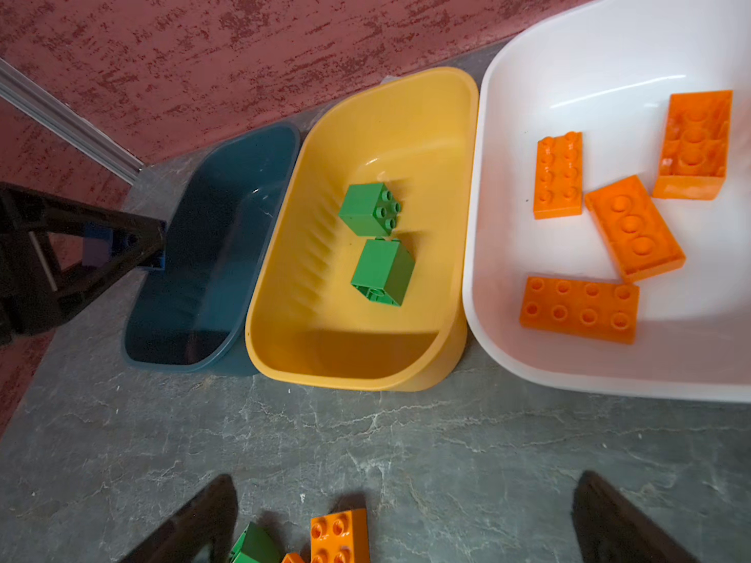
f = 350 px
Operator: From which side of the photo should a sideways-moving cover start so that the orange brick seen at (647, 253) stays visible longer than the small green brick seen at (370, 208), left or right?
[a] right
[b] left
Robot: b
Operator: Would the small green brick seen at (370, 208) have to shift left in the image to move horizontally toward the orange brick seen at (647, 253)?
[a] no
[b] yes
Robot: a
